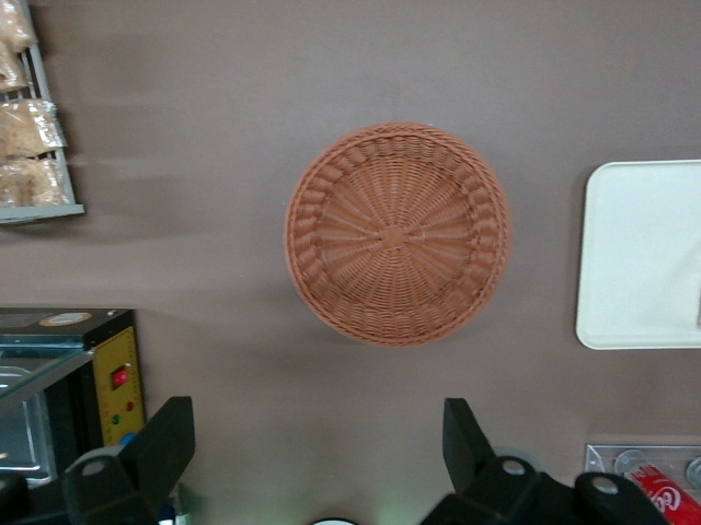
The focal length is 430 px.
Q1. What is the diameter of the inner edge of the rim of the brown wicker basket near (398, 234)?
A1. 277 mm.

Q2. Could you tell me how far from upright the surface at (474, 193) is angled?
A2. 35°.

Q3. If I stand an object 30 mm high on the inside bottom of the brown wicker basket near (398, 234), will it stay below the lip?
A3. Yep.

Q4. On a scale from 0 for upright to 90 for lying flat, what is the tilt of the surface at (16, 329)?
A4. 4°.

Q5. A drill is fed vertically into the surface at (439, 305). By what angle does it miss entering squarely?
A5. 37°.

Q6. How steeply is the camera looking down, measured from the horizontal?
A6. 79°.

